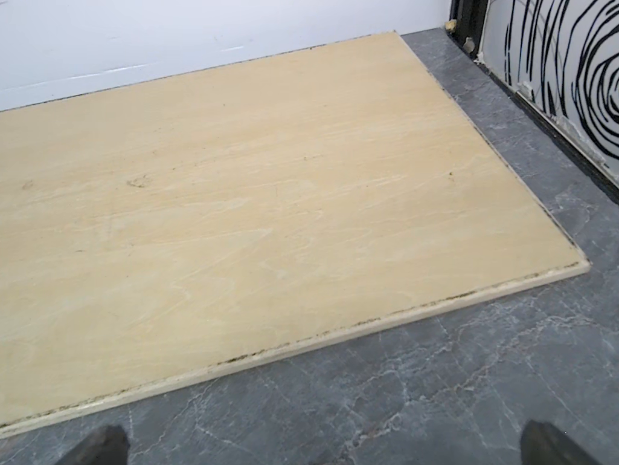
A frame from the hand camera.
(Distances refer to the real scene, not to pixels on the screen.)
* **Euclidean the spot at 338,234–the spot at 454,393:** 10.3 centimetres
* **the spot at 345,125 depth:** 31.6 centimetres
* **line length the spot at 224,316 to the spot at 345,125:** 17.0 centimetres
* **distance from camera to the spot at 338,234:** 24.8 centimetres
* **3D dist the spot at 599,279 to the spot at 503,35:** 30.4 centimetres
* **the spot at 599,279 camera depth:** 21.4 centimetres
